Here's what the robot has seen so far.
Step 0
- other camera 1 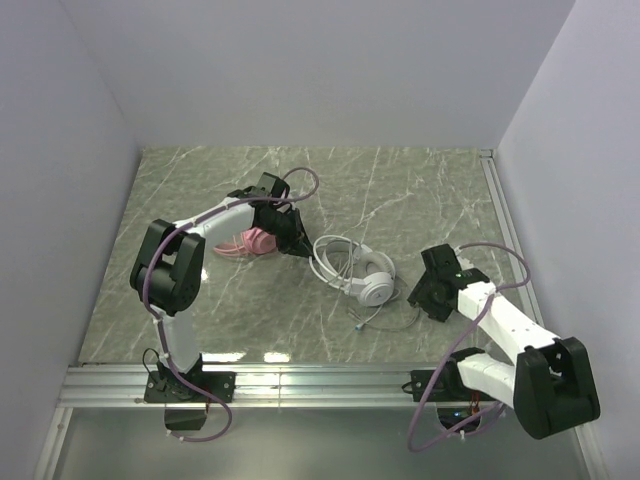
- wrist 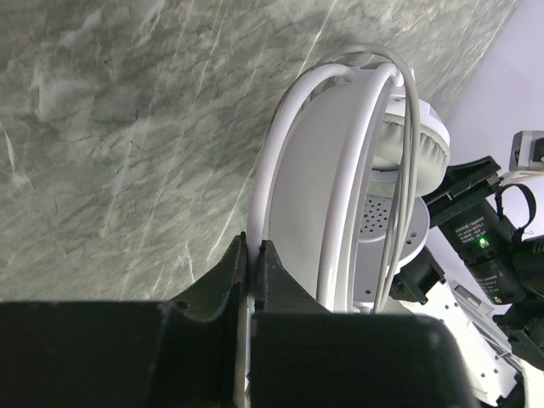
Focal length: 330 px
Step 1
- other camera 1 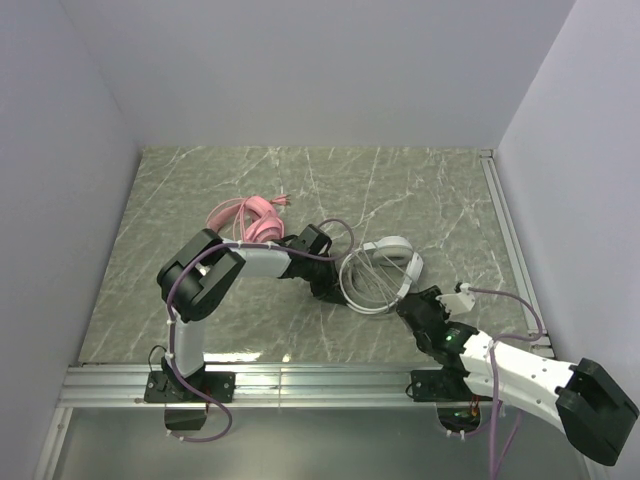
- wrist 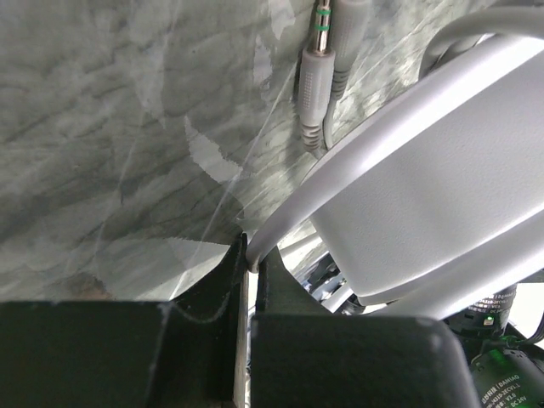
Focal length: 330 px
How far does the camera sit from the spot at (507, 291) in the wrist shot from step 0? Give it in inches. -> Its depth is about 12.9 inches.
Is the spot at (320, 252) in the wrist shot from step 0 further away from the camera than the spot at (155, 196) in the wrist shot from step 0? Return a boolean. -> false
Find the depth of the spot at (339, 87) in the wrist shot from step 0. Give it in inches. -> 6.0 inches from the camera.
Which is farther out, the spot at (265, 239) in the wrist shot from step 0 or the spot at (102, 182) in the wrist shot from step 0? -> The farther one is the spot at (102, 182) in the wrist shot from step 0.
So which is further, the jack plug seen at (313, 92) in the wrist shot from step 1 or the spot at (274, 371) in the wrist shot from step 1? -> The jack plug seen at (313, 92) in the wrist shot from step 1 sits farther back.
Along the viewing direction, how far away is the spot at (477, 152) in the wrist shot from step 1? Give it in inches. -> Approximately 3.3 inches.
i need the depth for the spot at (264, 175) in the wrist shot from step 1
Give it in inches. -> Depth: 4.8 inches.
